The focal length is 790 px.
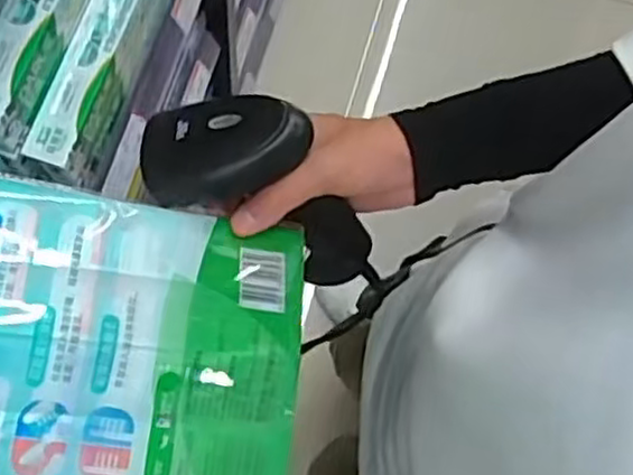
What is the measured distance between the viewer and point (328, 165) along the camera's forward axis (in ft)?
1.403

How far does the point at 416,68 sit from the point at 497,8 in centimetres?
23.4

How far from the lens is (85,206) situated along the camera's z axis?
1.329ft

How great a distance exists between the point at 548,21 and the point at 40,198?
160.5 centimetres

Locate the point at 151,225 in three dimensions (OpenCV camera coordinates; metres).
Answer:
(-0.089, -0.007, 0.417)

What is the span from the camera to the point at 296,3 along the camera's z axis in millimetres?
1851

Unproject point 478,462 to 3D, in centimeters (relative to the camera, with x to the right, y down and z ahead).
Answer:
(7.6, 10.5, 38.7)

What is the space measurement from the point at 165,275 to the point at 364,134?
0.441 ft

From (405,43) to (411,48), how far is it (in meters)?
0.025

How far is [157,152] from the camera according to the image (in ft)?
1.371

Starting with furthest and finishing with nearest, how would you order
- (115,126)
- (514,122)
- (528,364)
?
(115,126) → (514,122) → (528,364)

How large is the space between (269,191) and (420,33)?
4.890ft

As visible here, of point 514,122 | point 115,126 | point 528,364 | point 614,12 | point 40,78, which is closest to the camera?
point 528,364

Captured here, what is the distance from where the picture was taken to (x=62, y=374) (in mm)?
376

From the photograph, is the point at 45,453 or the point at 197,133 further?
the point at 197,133

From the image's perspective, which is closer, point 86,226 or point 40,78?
point 86,226

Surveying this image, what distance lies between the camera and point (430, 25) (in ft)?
5.917

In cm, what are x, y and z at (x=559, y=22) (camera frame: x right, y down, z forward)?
(54.4, -48.8, 178.2)

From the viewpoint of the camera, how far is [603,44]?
181.4cm

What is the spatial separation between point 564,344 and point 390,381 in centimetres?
25.8

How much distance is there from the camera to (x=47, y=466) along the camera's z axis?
37.2 cm

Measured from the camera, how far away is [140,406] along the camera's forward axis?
1.282 ft

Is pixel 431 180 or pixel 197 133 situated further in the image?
pixel 431 180
